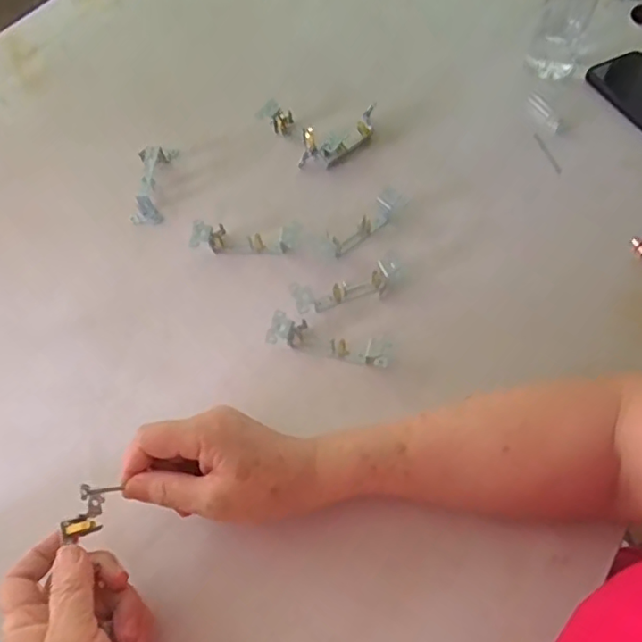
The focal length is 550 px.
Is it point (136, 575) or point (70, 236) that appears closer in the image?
point (136, 575)

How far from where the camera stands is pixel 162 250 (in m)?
0.548

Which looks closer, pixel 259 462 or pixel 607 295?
pixel 259 462

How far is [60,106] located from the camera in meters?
0.682

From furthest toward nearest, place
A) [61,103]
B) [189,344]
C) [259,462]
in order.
[61,103] > [189,344] > [259,462]

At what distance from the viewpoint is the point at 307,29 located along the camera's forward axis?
746mm

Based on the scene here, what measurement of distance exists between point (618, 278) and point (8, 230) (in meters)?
0.605

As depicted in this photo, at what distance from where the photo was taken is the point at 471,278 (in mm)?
540

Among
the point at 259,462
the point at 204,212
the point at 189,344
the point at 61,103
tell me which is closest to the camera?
the point at 259,462

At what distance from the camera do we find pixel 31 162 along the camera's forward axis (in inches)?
24.77

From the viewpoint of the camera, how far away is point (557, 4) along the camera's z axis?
59.9 centimetres

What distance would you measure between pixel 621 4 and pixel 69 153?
0.689m

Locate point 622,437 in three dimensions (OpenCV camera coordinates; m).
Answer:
(0.196, 0.076, 0.354)

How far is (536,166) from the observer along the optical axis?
596 millimetres

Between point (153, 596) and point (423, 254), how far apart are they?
1.257 feet

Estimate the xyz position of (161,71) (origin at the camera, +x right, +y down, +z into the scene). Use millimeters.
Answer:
(-206, -321, 719)

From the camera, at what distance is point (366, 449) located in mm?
376

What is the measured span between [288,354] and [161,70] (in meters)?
0.461

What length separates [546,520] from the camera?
15.22 inches

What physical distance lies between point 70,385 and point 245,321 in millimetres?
160

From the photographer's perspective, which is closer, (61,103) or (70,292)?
(70,292)

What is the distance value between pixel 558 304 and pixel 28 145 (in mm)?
610

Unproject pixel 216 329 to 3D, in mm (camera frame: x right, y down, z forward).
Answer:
(-96, 8, 502)
